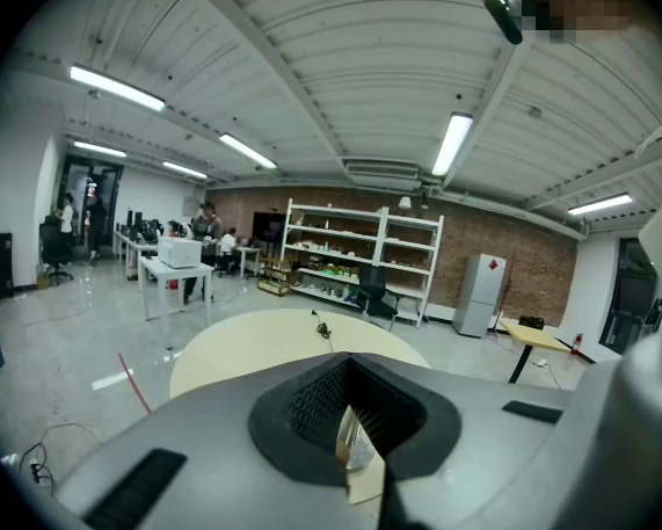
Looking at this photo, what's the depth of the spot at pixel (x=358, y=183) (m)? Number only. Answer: 3.535
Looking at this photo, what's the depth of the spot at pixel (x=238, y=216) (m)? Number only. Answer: 4.862
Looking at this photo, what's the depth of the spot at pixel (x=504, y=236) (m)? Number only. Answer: 2.618
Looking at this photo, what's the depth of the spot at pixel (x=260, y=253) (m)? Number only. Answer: 4.380
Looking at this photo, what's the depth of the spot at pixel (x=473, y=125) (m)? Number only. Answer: 1.194
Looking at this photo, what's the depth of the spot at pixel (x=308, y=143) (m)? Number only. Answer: 2.694
